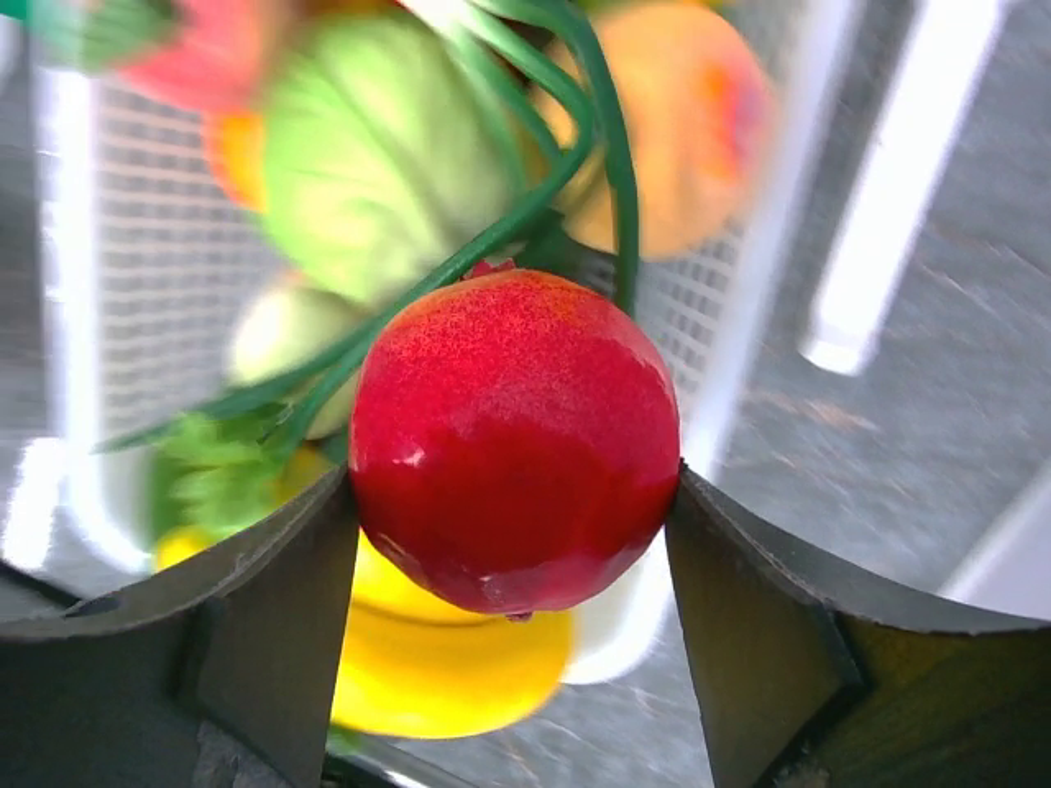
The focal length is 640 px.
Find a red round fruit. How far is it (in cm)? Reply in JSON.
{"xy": [516, 417], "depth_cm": 11.8}
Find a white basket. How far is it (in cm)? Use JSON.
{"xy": [155, 263], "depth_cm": 27.7}
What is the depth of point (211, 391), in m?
0.32
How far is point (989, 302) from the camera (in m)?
0.31
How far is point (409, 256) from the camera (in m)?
0.20
